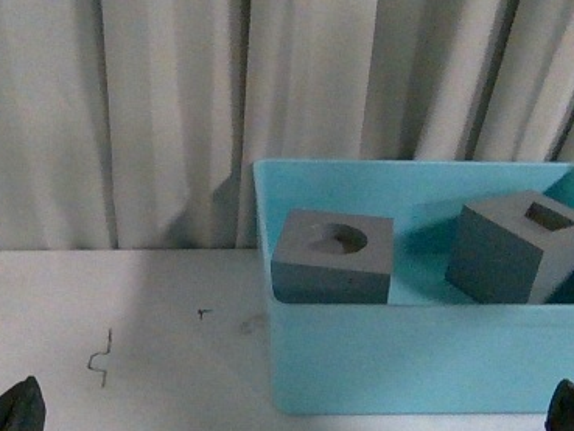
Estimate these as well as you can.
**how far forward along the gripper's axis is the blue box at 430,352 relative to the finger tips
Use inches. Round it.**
10 in

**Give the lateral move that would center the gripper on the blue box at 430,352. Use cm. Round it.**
12 cm right

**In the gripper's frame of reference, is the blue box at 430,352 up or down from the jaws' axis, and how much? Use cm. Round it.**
19 cm down

